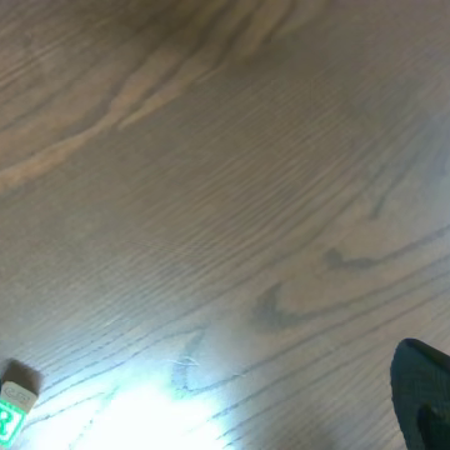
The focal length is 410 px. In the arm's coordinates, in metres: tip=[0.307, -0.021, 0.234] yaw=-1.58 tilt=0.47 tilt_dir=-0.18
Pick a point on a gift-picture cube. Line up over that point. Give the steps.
Gift-picture cube: at (18, 399)
Going straight down, the gripper lands at: (164, 276)
Offset right in the picture ≈ -0.113 m
Offset up in the picture ≈ -0.093 m
Picture right, in the arm's axes = (cos(yaw), sin(yaw)) = (cos(-1.58), sin(-1.58)) = (-0.009, -1.000)
Picture up, in the arm's axes = (-sin(yaw), cos(yaw)) = (1.000, -0.009)
Move = offset right · picture right + offset up · picture up = -0.113 · (-0.009, -1.000) + (-0.093) · (1.000, -0.009) = (-0.092, 0.114) m
Target = tip + move = (0.307, -0.021) + (-0.092, 0.114) = (0.215, 0.093) m
Length of the move = √((-0.092)² + 0.114²) = 0.146 m
Already lined up (within 0.02 m)? 0.146 ≥ 0.02, so no
